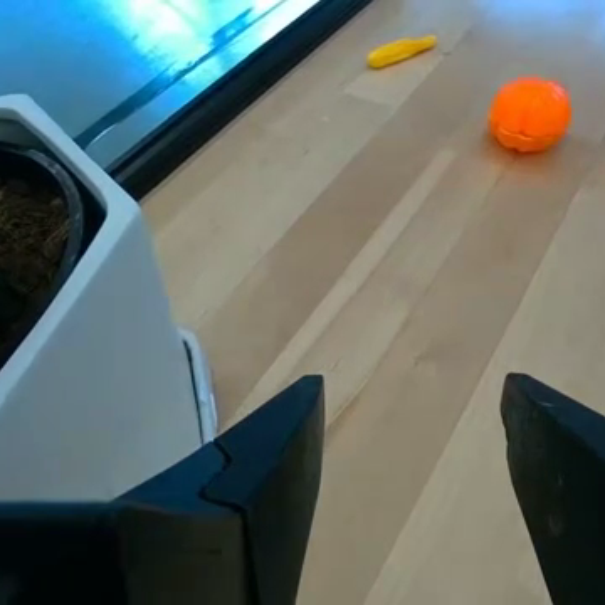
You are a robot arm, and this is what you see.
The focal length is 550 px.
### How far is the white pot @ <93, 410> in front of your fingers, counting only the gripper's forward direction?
31mm

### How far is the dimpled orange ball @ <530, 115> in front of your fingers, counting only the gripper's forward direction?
273mm

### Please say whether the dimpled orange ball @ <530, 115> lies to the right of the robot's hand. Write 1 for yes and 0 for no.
1

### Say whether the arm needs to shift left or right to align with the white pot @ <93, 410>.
Left

